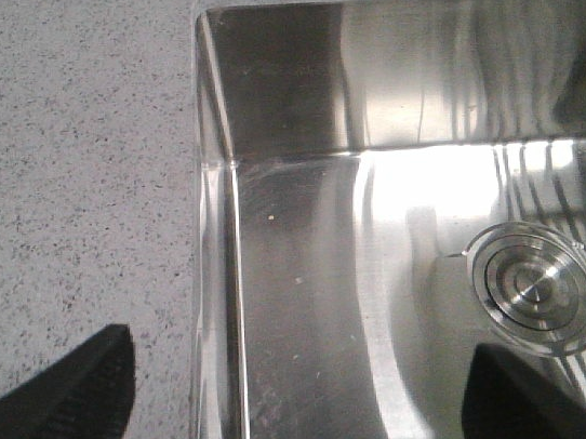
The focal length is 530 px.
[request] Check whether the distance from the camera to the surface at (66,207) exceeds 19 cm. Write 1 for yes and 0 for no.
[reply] 1
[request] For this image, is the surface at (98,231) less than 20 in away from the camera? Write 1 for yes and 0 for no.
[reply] 1
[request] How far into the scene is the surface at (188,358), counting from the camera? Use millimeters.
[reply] The camera is 262 mm from the surface at (188,358).
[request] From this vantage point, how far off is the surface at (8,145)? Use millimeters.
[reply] I'd estimate 318 mm.
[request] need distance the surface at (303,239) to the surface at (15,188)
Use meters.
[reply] I'd say 0.271 m.
